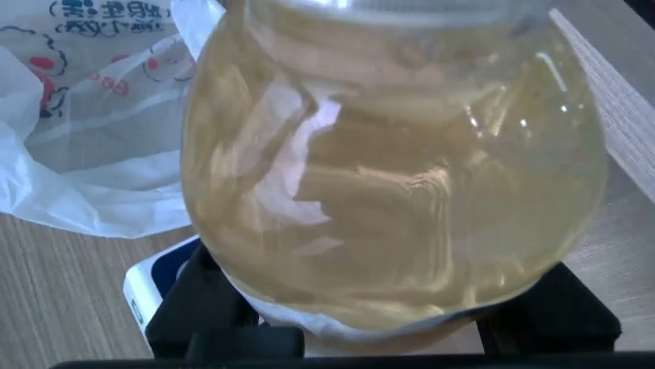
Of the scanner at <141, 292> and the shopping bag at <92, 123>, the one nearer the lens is the scanner.
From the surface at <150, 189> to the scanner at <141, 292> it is 10 cm.
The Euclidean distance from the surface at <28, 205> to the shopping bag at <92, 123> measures 11 cm.
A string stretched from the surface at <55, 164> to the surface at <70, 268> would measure 9 cm.
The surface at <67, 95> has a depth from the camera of 29 cm.
